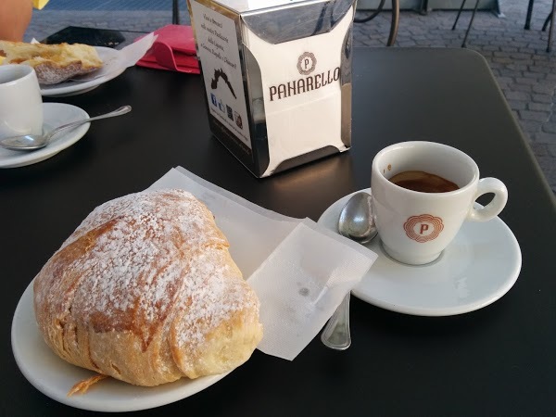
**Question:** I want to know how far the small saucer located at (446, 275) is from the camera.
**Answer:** 451 mm

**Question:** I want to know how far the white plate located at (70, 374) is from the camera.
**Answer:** 398 mm

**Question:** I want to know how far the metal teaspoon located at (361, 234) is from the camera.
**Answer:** 482 mm

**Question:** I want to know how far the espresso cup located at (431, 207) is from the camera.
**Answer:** 437 mm

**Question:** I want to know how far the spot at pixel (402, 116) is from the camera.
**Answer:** 639 mm

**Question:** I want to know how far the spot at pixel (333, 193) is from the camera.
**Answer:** 542 mm

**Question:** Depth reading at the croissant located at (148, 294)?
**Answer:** 394 mm

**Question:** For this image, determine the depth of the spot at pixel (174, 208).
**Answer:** 444 mm

